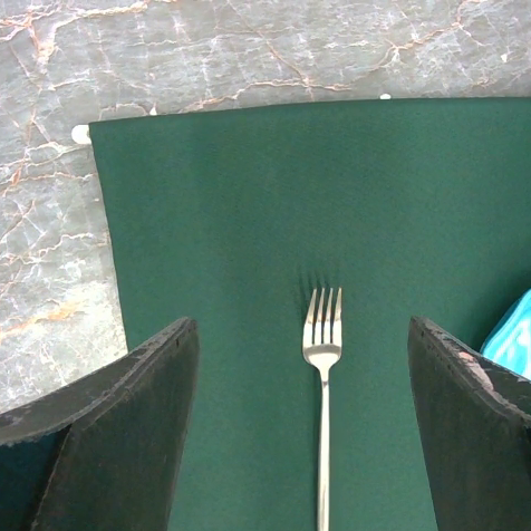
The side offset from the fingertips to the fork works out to 1.4 cm right.
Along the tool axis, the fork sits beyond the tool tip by 9.9 cm.
